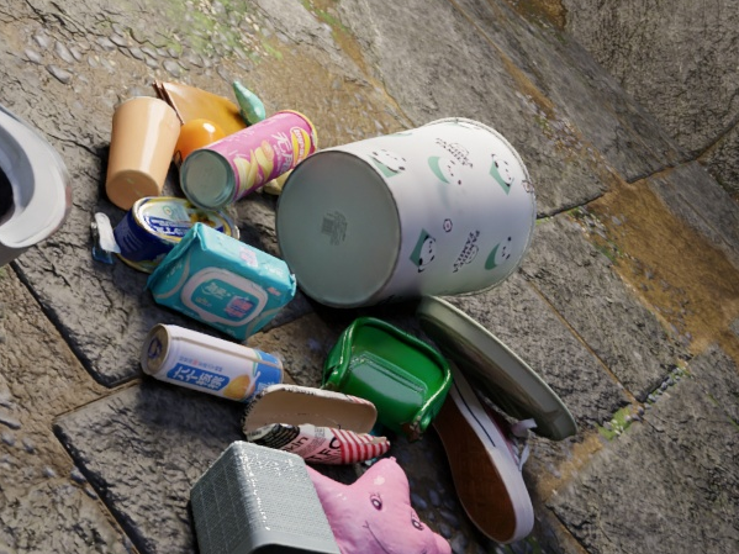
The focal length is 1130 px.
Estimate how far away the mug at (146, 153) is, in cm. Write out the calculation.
Edge pixels: (142, 96), (129, 208)
Actual size ≈ 12.5 cm
Size in the image = √((142 − 129)² + (208 − 96)²) = 113 px
Depth = focal length × actual size / size in the image = 1130 × 12.5 / 113 = 125.0 cm
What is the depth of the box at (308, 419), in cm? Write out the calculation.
Edge pixels: (244, 417), (389, 441)
Actual size ≈ 14.5 cm
Size in the image = √((389 − 244)² + (441 − 417)²) = 147 px
Depth = focal length × actual size / size in the image = 1130 × 14.5 / 147 = 111.5 cm
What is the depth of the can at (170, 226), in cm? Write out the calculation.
Edge pixels: (119, 259), (227, 215)
Actual size ≈ 12.4 cm
Size in the image = √((227 − 119)² + (259 − 215)²) = 117 px
Depth = focal length × actual size / size in the image = 1130 × 12.4 / 117 = 119.8 cm
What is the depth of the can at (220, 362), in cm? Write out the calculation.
Edge pixels: (144, 343), (280, 383)
Actual size ≈ 13.6 cm
Size in the image = √((280 − 144)² + (383 − 343)²) = 142 px
Depth = focal length × actual size / size in the image = 1130 × 13.6 / 142 = 108.2 cm
